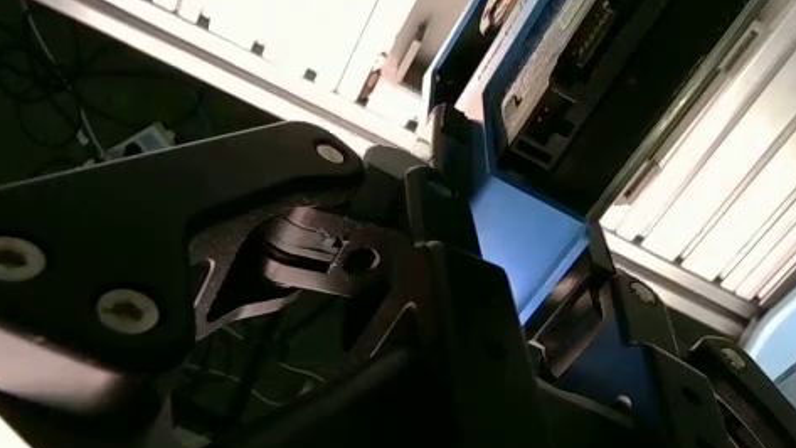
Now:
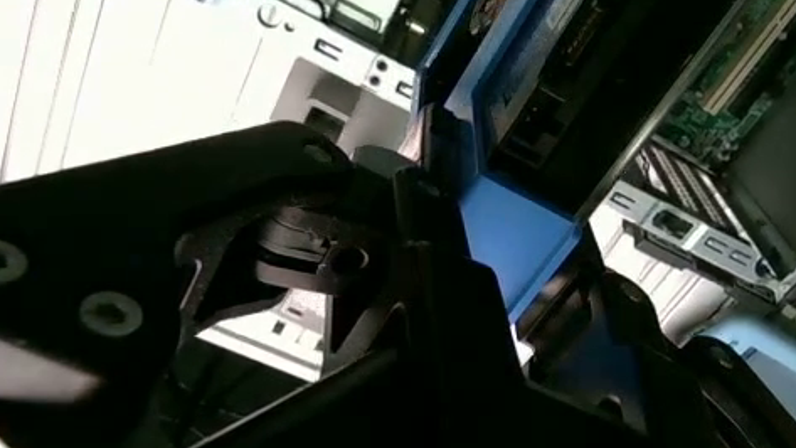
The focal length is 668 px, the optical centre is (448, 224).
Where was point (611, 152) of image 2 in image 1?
moved
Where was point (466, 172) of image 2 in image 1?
moved
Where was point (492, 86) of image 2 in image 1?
moved
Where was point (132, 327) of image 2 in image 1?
on the gripper
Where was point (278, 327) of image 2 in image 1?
hidden
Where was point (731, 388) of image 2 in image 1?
on the gripper
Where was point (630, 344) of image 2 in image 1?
on the gripper
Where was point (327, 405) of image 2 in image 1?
on the gripper
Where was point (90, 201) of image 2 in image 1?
on the gripper
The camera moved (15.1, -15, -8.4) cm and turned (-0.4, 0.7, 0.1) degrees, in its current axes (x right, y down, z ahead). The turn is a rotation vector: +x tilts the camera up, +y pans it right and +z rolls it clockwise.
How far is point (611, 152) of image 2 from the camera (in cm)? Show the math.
Same point in image 1: it moved, so can't triangulate
Estimated depth ≈ 13.2 cm
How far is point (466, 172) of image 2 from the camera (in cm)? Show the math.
Same point in image 1: it moved, so can't triangulate
Estimated depth ≈ 13.5 cm
